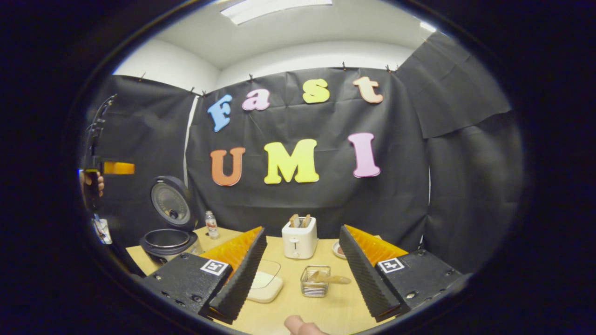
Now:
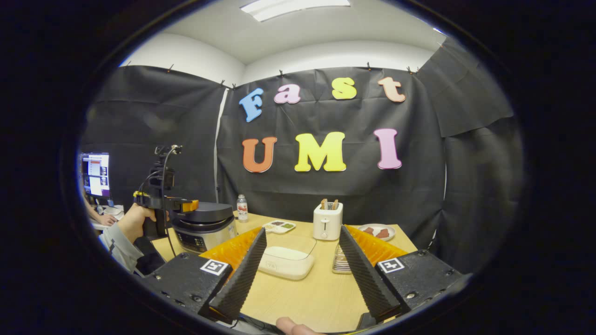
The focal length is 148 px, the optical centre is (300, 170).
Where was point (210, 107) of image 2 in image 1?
[179, 117]
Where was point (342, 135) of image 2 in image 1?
[314, 142]
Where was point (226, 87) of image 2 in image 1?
[196, 95]
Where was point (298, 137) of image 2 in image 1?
[267, 147]
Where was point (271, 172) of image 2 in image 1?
[241, 185]
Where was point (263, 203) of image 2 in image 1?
[235, 218]
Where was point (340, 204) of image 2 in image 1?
[312, 220]
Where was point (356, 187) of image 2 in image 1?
[332, 198]
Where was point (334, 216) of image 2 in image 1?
[303, 235]
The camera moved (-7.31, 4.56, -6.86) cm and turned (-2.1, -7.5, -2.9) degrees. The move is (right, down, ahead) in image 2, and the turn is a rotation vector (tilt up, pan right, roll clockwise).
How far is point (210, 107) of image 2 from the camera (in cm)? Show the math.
Match in image 1: (179, 117)
Lens distortion: too large to triangulate
Depth by eye ≈ 106.3 cm
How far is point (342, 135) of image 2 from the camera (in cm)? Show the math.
Match in image 1: (314, 142)
Lens distortion: too large to triangulate
Depth by eye ≈ 96.9 cm
